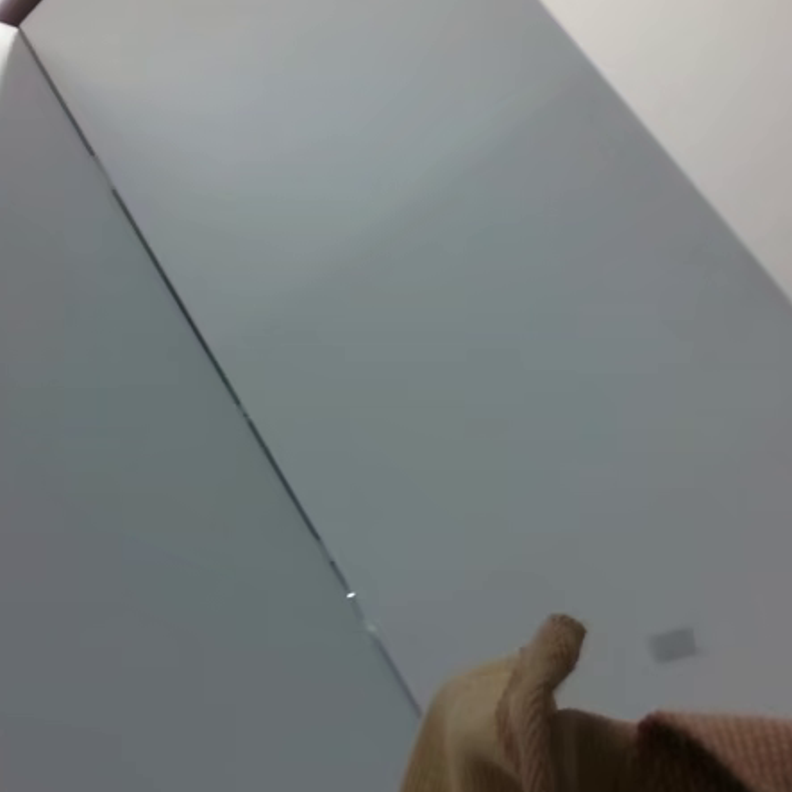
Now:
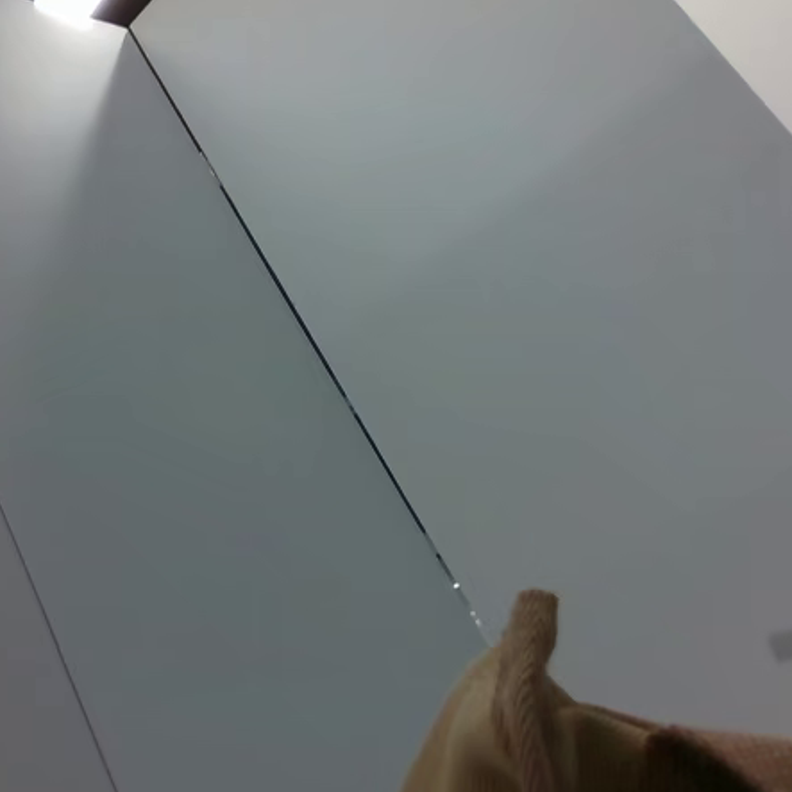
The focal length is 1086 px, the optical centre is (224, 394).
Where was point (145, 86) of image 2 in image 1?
[36, 87]
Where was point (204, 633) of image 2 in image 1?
[94, 649]
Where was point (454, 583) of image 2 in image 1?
[349, 592]
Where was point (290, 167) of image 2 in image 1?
[184, 172]
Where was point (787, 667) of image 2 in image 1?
[667, 667]
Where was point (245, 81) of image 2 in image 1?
[139, 85]
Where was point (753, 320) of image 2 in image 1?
[632, 329]
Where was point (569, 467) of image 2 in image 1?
[458, 473]
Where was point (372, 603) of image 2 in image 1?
[267, 612]
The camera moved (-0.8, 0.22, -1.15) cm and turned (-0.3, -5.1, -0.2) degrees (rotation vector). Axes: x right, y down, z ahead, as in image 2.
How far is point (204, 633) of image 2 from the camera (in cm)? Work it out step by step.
Match in image 1: (94, 649)
Lens distortion: small
With the camera's turn undone = (94, 649) rotated by (0.3, 5.1, 0.2) degrees = (191, 641)
Parallax in x = 191 - 204 = -13 px
Pixels from centre = 191 - 224 = -33 px
Depth = (focal length · move right - pixels from centre · move ahead) / parallax = (1086 · (-0.8) - (-33) · (-1.15)) / (-13) = (-868.8 - 37.95) / (-13) = -906.75 / (-13) = 69.8 cm
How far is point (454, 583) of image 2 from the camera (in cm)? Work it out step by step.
Match in image 1: (349, 592)
Lens distortion: small
With the camera's turn undone = (349, 592) rotated by (0.3, 5.1, 0.2) degrees = (447, 590)
Parallax in x = 447 - 454 = -7 px, too small to triangulate
Depth ≈ 89.9 cm
